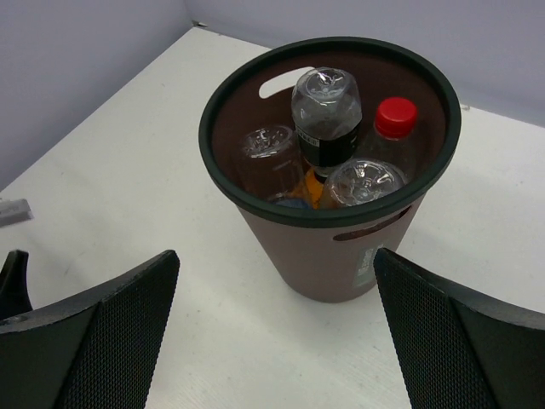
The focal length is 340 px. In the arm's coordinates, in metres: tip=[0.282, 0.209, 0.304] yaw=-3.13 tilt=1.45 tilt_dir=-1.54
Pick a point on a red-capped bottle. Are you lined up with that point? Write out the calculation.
Red-capped bottle: pixel (396, 118)
Where the gripper would land, going straight down: (319, 356)
Gap right in the image ~ 0.084 m
Gap up in the image ~ 0.136 m
Image right, in the arm's axes = (cos(yaw), sin(yaw)) = (cos(-3.13), sin(-3.13)) = (-1.000, -0.012)
Image up, in the arm's axes = (-sin(yaw), cos(yaw)) = (0.012, -1.000)
Move = gap right * image right + gap up * image up = 0.084 * (-1.000, -0.012) + 0.136 * (0.012, -1.000) = (-0.082, -0.137) m
Target = tip + move = (0.282, 0.209) + (-0.082, -0.137) = (0.200, 0.072) m
Length of the move = sqrt((-0.082)**2 + (-0.137)**2) = 0.160 m
Lined up (within 0.02 m)? 0.160 >= 0.02, so no
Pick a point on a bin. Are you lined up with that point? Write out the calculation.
Bin: pixel (327, 217)
Where the gripper would land, going straight down: (319, 356)
Gap right in the image ~ 0.023 m
Gap up in the image ~ 0.042 m
Image right, in the arm's axes = (cos(yaw), sin(yaw)) = (cos(-3.13), sin(-3.13)) = (-1.000, -0.012)
Image up, in the arm's axes = (-sin(yaw), cos(yaw)) = (0.012, -1.000)
Move = gap right * image right + gap up * image up = 0.023 * (-1.000, -0.012) + 0.042 * (0.012, -1.000) = (-0.022, -0.042) m
Target = tip + move = (0.282, 0.209) + (-0.022, -0.042) = (0.260, 0.167) m
Length of the move = sqrt((-0.022)**2 + (-0.042)**2) = 0.047 m
Lined up (within 0.02 m)? 0.047 >= 0.02, so no
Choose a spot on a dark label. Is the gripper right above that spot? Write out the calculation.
Dark label: pixel (330, 152)
Where the gripper would land, going straight down: (319, 356)
Gap right in the image ~ 0.031 m
Gap up in the image ~ 0.147 m
Image right, in the arm's axes = (cos(yaw), sin(yaw)) = (cos(-3.13), sin(-3.13)) = (-1.000, -0.012)
Image up, in the arm's axes = (-sin(yaw), cos(yaw)) = (0.012, -1.000)
Move = gap right * image right + gap up * image up = 0.031 * (-1.000, -0.012) + 0.147 * (0.012, -1.000) = (-0.029, -0.147) m
Target = tip + move = (0.282, 0.209) + (-0.029, -0.147) = (0.253, 0.062) m
Length of the move = sqrt((-0.029)**2 + (-0.147)**2) = 0.150 m
Lined up (within 0.02 m)? 0.150 >= 0.02, so no
